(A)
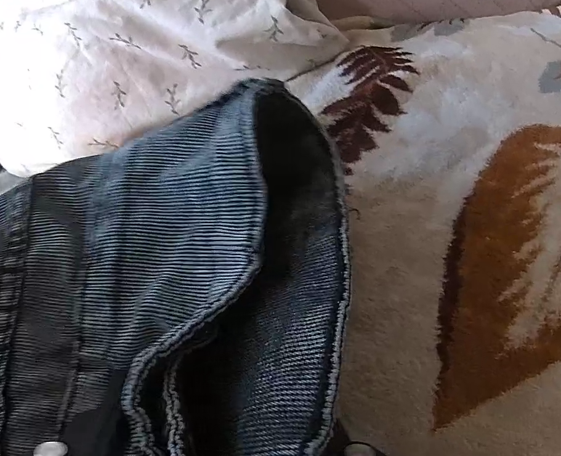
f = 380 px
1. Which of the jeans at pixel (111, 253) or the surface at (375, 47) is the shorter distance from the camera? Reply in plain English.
I'd say the jeans at pixel (111, 253).
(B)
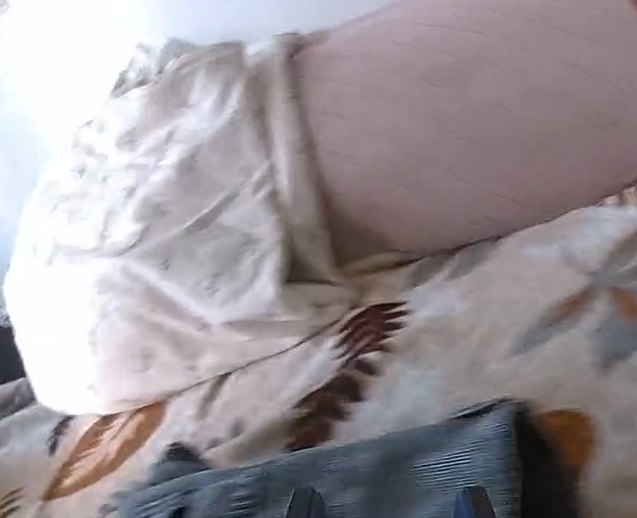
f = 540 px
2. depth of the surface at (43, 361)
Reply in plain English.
Around 52 centimetres.
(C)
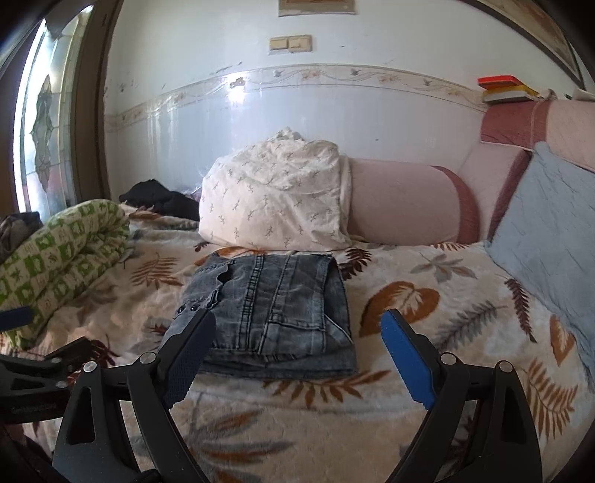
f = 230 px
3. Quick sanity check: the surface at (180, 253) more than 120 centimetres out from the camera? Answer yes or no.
no
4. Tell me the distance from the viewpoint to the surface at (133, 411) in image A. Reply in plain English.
9 centimetres or so.
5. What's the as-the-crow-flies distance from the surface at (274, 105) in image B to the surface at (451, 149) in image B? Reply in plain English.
They're about 17 centimetres apart.
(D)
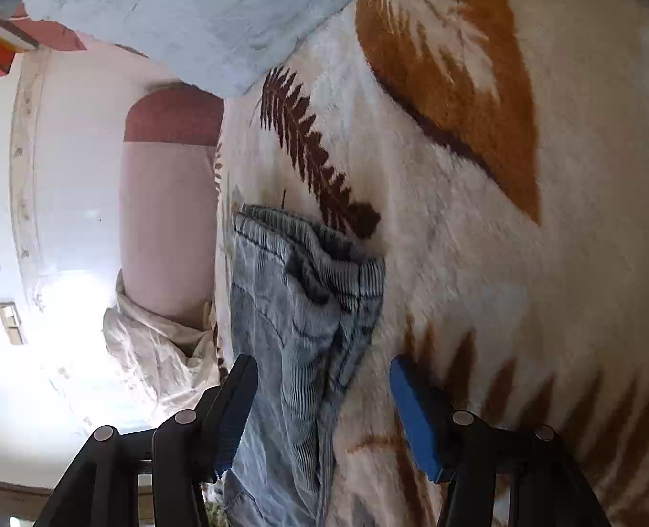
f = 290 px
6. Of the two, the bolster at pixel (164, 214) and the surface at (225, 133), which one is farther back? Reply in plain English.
The bolster at pixel (164, 214) is farther.
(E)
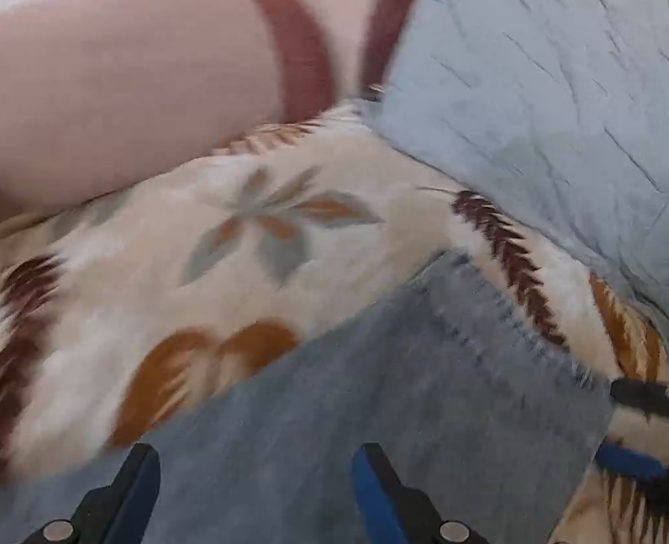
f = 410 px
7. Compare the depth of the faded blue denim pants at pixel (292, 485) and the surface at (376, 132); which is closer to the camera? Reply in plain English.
The faded blue denim pants at pixel (292, 485) are closer to the camera.
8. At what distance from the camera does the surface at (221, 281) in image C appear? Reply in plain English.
Approximately 30 centimetres.
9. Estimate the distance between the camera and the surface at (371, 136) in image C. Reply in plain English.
I'd estimate 75 centimetres.
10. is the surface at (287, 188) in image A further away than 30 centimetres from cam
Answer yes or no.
no
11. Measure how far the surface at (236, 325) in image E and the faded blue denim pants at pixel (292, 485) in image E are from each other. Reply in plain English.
Looks like 11 centimetres.
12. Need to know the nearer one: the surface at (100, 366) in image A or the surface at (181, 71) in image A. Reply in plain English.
The surface at (100, 366) in image A is the nearer one.
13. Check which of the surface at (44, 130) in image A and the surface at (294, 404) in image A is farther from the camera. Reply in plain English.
The more distant is the surface at (44, 130) in image A.
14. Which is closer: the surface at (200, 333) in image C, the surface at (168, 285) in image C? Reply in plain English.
the surface at (200, 333) in image C
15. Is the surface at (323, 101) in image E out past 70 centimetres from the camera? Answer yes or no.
no
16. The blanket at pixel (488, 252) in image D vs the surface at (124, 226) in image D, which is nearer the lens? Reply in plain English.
Closer: the blanket at pixel (488, 252) in image D
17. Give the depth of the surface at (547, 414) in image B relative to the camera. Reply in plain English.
I'd say 27 centimetres.
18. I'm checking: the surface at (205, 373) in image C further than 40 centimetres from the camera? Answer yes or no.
no
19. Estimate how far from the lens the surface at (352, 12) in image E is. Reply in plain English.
46 centimetres, roughly.
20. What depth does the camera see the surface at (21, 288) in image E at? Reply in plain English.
23 centimetres from the camera.
